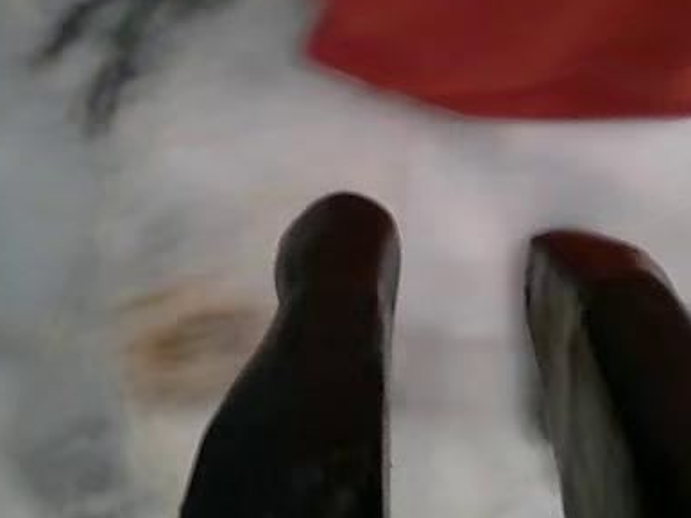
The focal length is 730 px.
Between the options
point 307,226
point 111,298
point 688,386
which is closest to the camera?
point 688,386

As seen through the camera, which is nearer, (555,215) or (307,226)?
(307,226)

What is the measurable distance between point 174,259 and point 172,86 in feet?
0.49

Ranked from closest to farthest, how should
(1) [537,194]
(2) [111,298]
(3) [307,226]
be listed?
(3) [307,226] < (1) [537,194] < (2) [111,298]

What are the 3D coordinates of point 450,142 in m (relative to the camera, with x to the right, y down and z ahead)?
(0.088, -0.098, 0.605)

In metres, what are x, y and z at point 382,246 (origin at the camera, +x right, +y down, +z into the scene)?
(0.005, -0.002, 0.089)

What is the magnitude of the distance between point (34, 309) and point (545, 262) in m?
0.69

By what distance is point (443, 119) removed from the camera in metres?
0.60

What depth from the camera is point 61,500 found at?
0.74 metres

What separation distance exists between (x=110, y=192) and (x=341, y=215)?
61.4 cm

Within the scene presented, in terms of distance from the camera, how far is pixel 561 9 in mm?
329

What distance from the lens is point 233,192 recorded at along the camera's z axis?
2.116ft

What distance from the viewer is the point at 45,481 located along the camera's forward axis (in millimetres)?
746

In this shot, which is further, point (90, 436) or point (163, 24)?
point (90, 436)

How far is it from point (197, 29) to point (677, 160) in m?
0.42

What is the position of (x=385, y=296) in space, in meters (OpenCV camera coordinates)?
(0.005, 0.004, 0.086)

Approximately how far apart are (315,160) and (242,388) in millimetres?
568

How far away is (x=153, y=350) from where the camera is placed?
0.68 metres

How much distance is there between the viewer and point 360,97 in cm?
61.1

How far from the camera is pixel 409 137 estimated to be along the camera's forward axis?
0.61 m

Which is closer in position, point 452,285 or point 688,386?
point 688,386

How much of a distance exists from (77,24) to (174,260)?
0.22 m

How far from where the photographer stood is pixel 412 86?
0.54 metres
